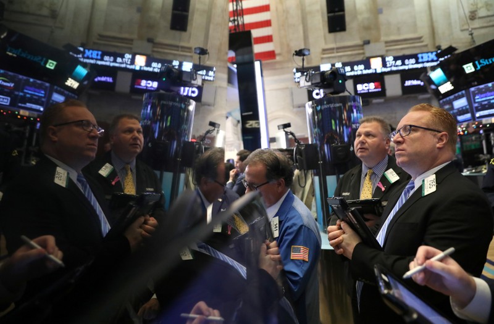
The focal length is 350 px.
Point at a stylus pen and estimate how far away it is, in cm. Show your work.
Pixel: (423, 265)
Endpoints: (403, 277), (454, 248)
Size in pixels = sqrt((454 - 403)^2 + (277 - 248)^2) = 59 px
Physical size: about 12.2 cm
Distance = focal length * physical size / size in pixels = 350 * 12.2 / 59 = 72.4 cm
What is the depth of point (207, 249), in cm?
68.8
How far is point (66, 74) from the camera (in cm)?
65.4
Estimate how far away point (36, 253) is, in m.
0.511
